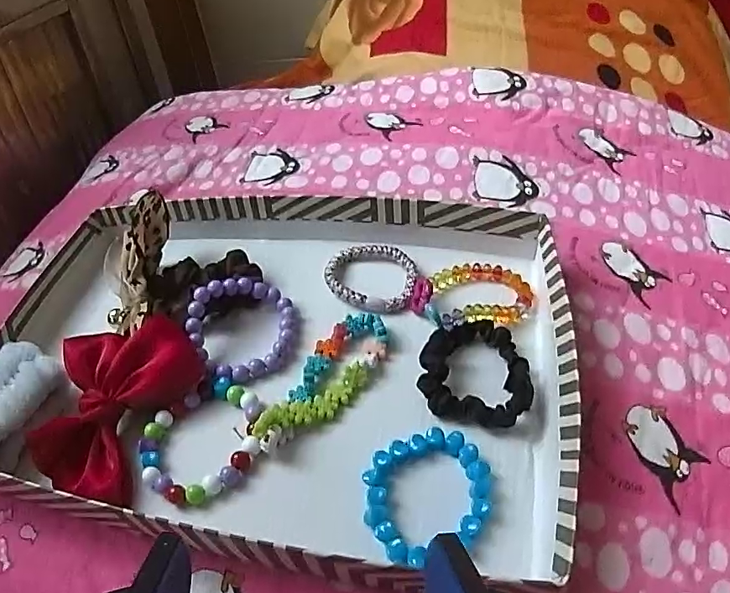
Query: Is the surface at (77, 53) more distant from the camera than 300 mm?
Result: yes
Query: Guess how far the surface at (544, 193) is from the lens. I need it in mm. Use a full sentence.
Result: The distance between the lens and the surface at (544, 193) is 380 mm.
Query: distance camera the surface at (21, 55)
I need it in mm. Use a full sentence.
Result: Along the camera's viewing axis, the surface at (21, 55) is 487 mm out.
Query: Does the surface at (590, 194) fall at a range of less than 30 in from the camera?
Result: yes
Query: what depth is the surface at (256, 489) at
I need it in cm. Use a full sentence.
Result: Seen from the camera, the surface at (256, 489) lies at a depth of 22.0 cm.
